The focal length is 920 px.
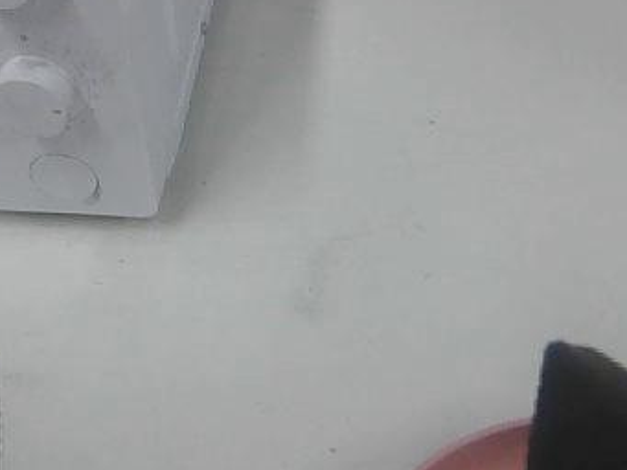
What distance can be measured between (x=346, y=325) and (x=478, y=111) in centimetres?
18.2

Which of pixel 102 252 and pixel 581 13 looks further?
pixel 581 13

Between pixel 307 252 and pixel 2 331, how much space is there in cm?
16.4

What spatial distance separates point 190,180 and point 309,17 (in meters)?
0.171

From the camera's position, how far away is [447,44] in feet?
2.010

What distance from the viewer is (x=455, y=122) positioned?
565mm

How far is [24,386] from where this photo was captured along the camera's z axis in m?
0.444

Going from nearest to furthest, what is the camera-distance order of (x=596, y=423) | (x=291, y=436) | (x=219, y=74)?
(x=596, y=423), (x=291, y=436), (x=219, y=74)

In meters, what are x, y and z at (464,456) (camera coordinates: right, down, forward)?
(0.062, 0.092, 0.395)

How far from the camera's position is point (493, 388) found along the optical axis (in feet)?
1.462

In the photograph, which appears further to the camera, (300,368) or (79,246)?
(79,246)

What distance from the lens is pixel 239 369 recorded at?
1.477ft

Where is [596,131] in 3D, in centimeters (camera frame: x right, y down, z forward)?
(17.0, -6.3, 56.0)

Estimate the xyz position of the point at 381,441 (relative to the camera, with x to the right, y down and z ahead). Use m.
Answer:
(0.030, 0.093, 0.427)

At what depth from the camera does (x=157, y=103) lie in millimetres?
465

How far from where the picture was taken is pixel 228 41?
2.019ft

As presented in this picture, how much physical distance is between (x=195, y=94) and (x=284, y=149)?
0.076 meters

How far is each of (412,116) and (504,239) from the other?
0.352 feet

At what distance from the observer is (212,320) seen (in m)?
0.469

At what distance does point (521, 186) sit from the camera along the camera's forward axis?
53.1 cm

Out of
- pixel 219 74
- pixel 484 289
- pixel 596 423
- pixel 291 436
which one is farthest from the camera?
pixel 219 74

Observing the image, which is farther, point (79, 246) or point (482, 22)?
point (482, 22)

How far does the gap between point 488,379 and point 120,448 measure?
0.575ft
